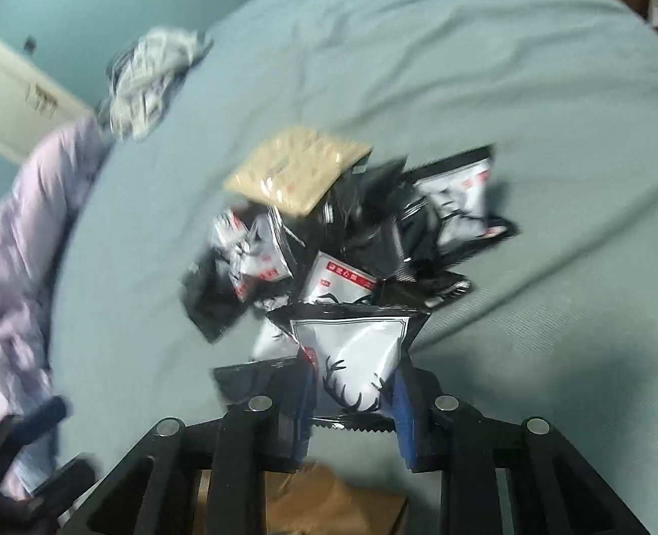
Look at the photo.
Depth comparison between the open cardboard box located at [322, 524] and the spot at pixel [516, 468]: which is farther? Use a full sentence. From the camera's viewpoint, the farther of the open cardboard box located at [322, 524] and the spot at pixel [516, 468] is the open cardboard box located at [322, 524].
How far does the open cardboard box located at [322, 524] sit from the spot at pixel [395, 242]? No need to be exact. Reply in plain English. Straight-line distance, the spot at pixel [395, 242] to the open cardboard box located at [322, 524]: 14 centimetres.
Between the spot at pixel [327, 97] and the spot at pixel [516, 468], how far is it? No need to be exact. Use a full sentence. The distance of the spot at pixel [516, 468] from the spot at pixel [327, 97] is about 29 centimetres.
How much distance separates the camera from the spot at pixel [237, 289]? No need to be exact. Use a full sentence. The z-distance from the camera to the spot at pixel [237, 289] is 20 centimetres.
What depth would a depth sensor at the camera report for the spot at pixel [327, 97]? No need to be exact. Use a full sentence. From the viewpoint of this photo, the spot at pixel [327, 97] is 25 centimetres away.
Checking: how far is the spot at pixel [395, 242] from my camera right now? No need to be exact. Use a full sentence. Relative to the camera, the spot at pixel [395, 242] sits at a depth of 15 centimetres.
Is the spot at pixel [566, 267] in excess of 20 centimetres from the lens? no
